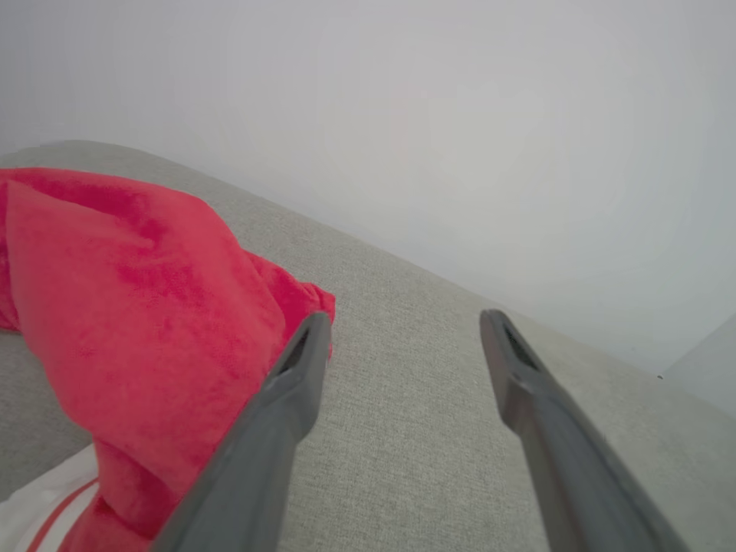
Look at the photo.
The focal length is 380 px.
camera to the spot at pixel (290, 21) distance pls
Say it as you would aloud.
Forty-five centimetres.
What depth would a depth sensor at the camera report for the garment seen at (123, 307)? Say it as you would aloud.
Eighteen centimetres.
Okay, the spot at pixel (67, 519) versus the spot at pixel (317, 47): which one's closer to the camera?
The spot at pixel (67, 519).
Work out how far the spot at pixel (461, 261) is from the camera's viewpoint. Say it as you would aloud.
Sixty-one centimetres.
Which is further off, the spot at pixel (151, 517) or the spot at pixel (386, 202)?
The spot at pixel (386, 202).
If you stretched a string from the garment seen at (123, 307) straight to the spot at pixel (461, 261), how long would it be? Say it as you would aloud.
Fifty-one centimetres.
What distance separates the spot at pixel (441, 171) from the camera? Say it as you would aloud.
Fifty-three centimetres.
